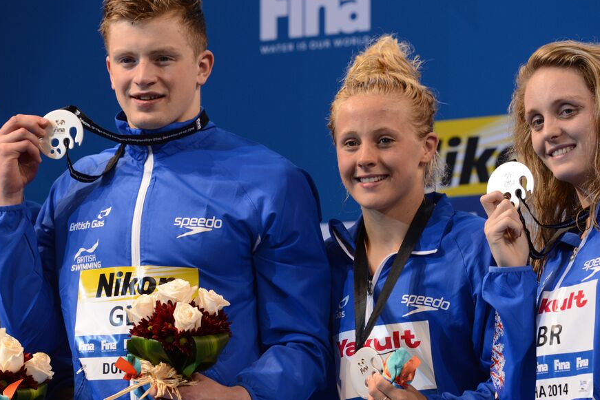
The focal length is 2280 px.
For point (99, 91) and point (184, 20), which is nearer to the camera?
point (184, 20)

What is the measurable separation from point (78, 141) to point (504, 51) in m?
3.46

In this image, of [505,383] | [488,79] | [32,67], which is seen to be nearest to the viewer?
[505,383]

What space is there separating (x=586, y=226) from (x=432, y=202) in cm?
77

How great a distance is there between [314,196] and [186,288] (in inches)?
43.0

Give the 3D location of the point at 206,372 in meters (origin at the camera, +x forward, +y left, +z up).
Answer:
(5.50, 0.23, -0.42)

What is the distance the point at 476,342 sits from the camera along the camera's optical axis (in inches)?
226

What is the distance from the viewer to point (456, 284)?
5.75m

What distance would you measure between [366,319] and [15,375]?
927 millimetres

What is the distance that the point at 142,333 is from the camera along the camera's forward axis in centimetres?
501

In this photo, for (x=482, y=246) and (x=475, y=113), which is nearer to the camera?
(x=482, y=246)

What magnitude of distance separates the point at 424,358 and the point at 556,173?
1.91 ft

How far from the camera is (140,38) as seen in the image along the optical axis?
591 centimetres

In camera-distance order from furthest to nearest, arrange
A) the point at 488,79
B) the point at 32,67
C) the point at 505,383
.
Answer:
1. the point at 32,67
2. the point at 488,79
3. the point at 505,383

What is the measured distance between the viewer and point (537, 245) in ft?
19.6

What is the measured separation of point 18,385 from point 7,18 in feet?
19.4

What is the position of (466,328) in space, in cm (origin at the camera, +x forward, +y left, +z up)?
(575, -42, -32)

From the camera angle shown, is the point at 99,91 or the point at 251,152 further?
the point at 99,91

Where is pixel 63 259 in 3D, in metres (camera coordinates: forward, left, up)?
(6.04, 0.63, -0.16)

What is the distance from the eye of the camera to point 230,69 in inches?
407

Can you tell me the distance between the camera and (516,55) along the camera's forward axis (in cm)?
920

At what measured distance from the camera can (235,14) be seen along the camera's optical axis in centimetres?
1032

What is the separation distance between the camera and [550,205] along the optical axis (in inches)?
234
